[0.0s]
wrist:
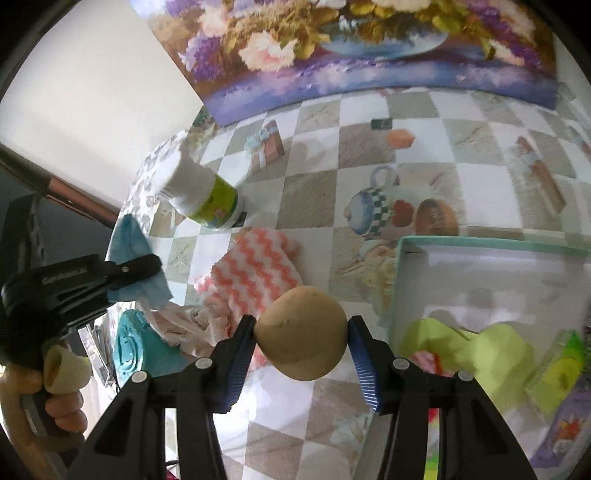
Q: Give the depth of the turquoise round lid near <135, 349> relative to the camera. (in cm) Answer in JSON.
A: {"result_cm": 15.5}
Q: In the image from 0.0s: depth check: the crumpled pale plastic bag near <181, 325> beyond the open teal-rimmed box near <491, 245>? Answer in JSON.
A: {"result": true}
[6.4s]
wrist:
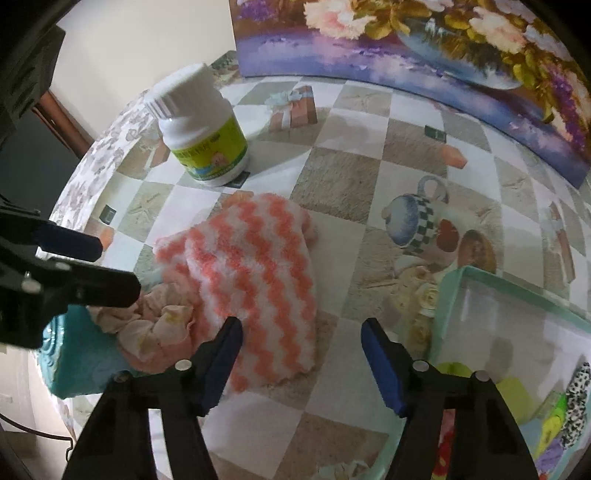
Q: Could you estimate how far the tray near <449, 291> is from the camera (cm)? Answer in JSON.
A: {"result_cm": 11.2}
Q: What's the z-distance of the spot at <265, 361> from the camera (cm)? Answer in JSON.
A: {"result_cm": 11.7}
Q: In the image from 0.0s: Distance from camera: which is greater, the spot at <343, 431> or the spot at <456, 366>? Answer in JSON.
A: {"result": "spot at <343, 431>"}
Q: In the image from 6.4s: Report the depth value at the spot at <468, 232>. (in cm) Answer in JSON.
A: {"result_cm": 14.2}
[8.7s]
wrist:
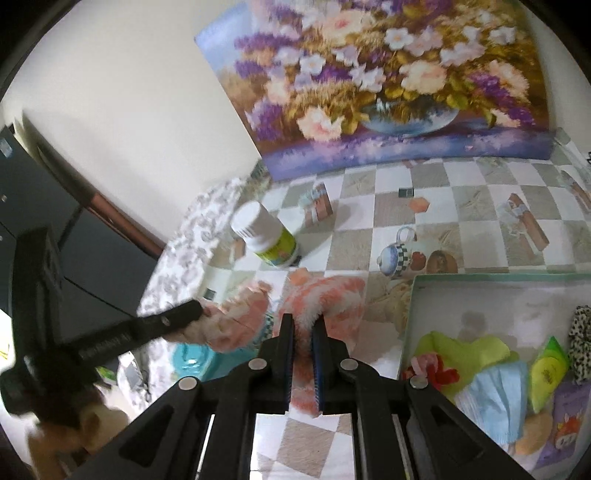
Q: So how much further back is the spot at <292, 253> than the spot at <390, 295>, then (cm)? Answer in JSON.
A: {"result_cm": 8.6}
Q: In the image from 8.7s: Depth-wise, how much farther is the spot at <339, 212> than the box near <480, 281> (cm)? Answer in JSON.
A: {"result_cm": 17.0}
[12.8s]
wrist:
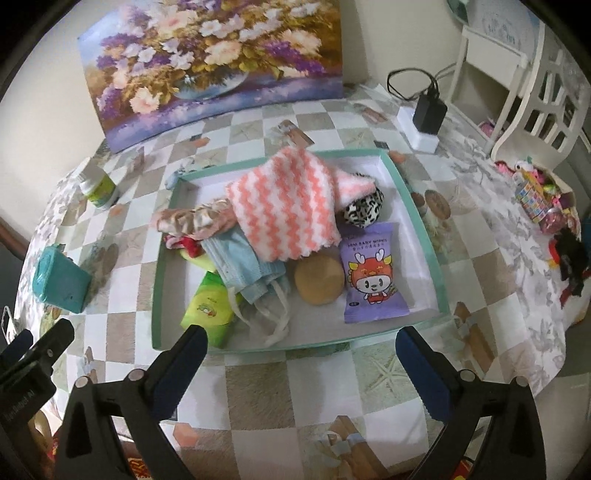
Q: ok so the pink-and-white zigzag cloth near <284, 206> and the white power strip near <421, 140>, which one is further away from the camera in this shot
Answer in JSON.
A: {"result": "white power strip"}
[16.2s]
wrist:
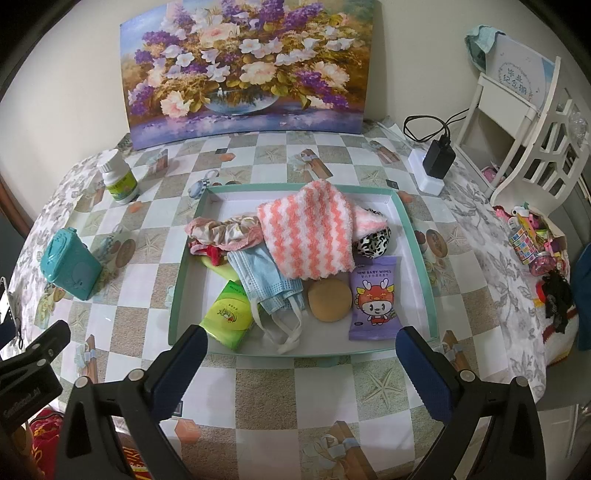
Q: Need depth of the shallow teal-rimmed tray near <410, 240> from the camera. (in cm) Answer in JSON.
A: {"result_cm": 28.9}
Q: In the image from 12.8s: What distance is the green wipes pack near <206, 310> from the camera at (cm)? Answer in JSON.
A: {"result_cm": 20.0}
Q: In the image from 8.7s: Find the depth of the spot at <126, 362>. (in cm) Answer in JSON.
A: {"result_cm": 42.8}
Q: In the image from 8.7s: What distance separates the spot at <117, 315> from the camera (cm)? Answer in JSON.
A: {"result_cm": 107.2}
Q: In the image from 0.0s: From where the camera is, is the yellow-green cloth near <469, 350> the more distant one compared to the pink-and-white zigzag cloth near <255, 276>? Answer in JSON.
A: {"result": false}
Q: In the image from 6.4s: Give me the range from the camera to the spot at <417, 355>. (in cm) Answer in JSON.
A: {"result_cm": 12.3}
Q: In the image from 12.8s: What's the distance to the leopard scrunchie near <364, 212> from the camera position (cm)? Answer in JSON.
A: {"result_cm": 22.6}
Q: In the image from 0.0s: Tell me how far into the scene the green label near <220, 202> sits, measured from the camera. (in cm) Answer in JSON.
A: {"result_cm": 22.7}
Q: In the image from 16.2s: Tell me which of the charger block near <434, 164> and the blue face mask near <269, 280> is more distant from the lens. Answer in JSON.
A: {"result": "charger block"}
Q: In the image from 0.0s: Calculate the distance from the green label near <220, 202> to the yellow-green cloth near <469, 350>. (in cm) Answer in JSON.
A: {"result_cm": 26.7}
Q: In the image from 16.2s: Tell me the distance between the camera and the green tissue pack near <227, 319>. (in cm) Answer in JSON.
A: {"result_cm": 21.9}
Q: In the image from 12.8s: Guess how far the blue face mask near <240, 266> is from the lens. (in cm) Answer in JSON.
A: {"result_cm": 21.2}
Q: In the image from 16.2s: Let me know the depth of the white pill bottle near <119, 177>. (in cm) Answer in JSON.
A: {"result_cm": 29.2}
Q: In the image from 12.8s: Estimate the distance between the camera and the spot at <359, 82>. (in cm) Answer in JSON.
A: {"result_cm": 44.6}
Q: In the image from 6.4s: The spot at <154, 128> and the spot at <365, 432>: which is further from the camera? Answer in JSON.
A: {"result": "spot at <154, 128>"}
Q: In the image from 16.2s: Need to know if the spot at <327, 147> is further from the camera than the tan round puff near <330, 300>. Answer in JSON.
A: {"result": true}
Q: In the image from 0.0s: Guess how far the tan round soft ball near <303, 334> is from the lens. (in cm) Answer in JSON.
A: {"result_cm": 10.6}
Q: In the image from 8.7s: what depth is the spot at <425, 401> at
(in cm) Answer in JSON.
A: {"result_cm": 5.3}
